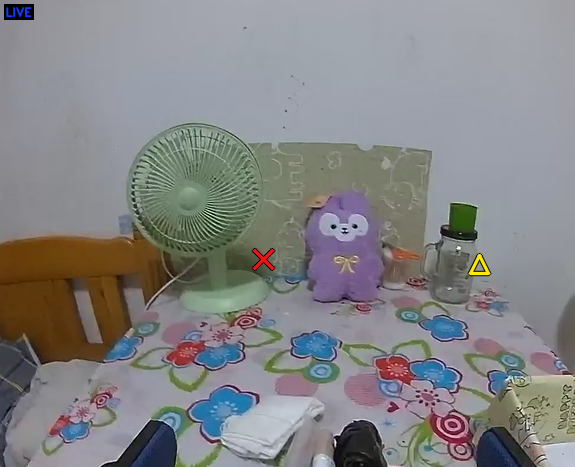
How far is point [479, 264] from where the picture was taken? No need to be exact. 75cm
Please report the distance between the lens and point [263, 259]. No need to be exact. 79cm
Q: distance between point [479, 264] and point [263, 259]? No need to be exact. 49cm
